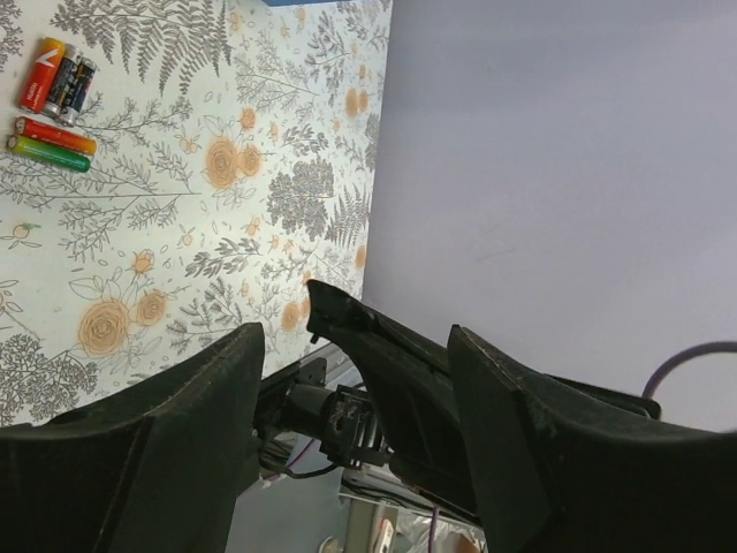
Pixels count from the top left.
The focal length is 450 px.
- the green battery lateral displacement from the fingertips: Left: 0.182 m
- the green battery approach depth from fingertips: 0.130 m
